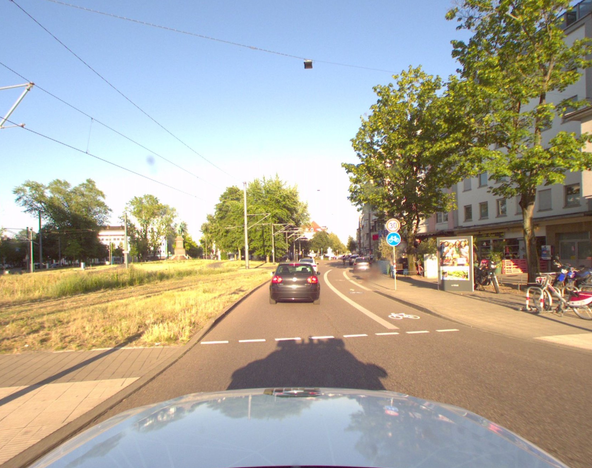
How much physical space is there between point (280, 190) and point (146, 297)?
50072 mm

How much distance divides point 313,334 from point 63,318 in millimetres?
6619

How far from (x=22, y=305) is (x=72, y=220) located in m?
76.1

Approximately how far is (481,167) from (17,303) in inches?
724

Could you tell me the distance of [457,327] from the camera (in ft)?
25.3

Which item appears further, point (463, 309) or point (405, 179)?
point (405, 179)

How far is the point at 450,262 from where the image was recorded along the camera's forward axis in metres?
15.0

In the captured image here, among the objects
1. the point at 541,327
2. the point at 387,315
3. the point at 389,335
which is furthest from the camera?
the point at 387,315

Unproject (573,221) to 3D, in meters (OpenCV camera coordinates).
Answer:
(18.92, -0.77, 24.03)

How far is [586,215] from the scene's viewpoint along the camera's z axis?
876 inches

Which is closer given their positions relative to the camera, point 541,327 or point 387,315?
point 541,327

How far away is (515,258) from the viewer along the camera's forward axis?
1146 inches

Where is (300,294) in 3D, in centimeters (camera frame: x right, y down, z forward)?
(13, 191, 1089)

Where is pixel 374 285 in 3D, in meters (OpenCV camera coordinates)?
(4.43, 2.91, 19.53)

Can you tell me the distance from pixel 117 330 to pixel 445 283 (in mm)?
13119

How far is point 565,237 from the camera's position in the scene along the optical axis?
82.4ft

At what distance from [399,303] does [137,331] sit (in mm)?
8481

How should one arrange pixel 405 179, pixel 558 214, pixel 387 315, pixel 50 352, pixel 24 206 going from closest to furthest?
pixel 50 352, pixel 387 315, pixel 405 179, pixel 558 214, pixel 24 206

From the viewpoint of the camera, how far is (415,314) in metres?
9.45

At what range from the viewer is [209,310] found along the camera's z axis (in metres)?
9.57

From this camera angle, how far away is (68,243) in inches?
2729

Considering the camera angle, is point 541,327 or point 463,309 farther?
point 463,309

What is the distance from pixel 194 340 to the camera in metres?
6.40
